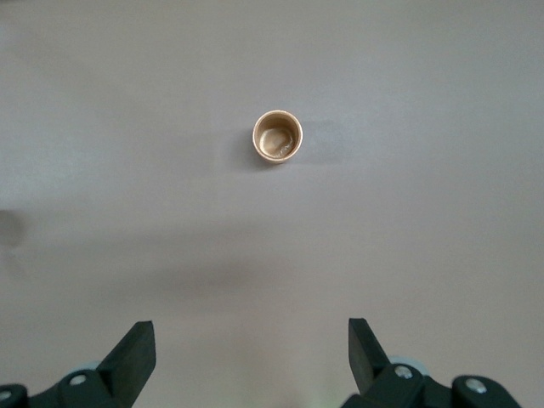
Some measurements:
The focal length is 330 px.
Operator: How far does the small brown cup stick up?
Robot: ~4.1 in
